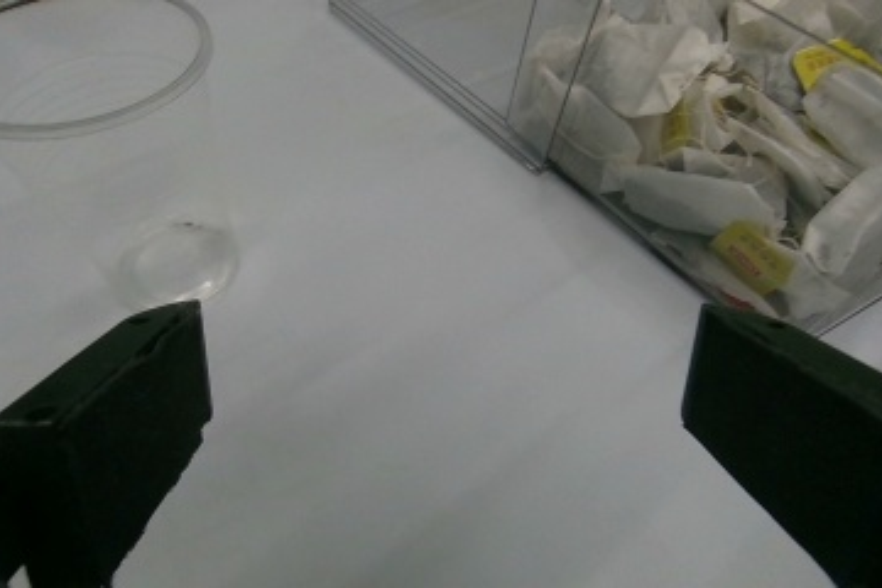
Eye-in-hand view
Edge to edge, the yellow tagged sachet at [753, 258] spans 0.7 in.
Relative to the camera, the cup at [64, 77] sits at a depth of 6.3 in.
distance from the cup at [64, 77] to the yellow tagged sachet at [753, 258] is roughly 9.5 in
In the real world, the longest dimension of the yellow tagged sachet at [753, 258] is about 1.1 in.
